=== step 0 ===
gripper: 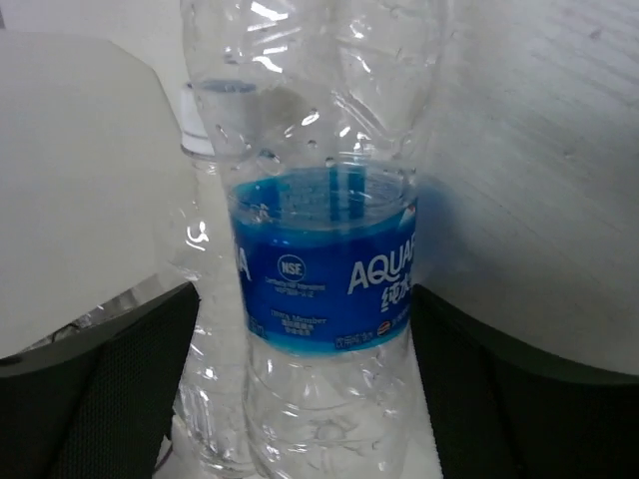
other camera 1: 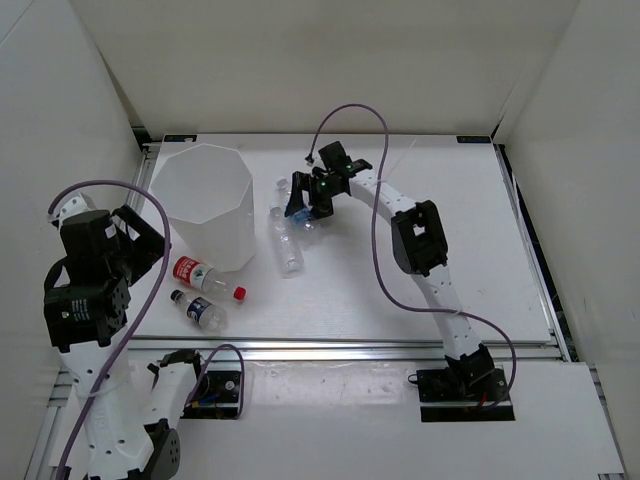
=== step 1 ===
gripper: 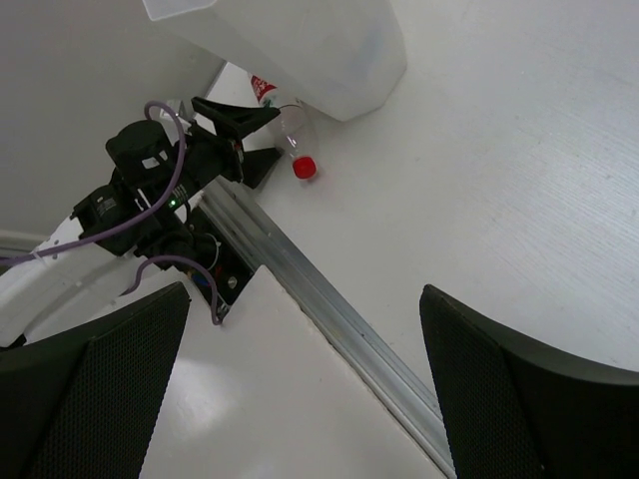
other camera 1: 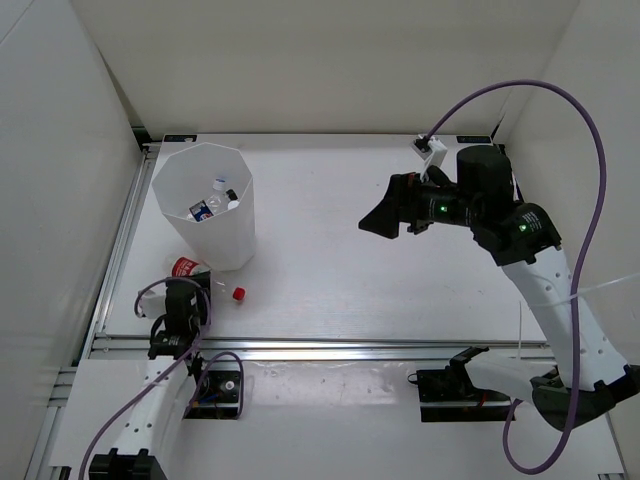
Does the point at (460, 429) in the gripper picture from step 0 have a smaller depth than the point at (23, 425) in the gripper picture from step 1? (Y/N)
N
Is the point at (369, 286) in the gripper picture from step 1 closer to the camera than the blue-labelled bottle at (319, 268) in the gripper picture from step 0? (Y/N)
N
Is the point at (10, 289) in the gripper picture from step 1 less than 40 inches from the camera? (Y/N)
Y
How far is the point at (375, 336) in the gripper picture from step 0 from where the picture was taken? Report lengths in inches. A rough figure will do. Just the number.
5
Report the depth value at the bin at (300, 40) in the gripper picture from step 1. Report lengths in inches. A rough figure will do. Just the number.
15
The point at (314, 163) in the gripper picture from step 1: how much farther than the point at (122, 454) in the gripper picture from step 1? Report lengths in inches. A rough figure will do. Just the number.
18
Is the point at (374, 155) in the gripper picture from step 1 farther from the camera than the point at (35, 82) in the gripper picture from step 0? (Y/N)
Y
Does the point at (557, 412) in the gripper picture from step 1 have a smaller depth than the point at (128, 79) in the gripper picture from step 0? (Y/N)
Y
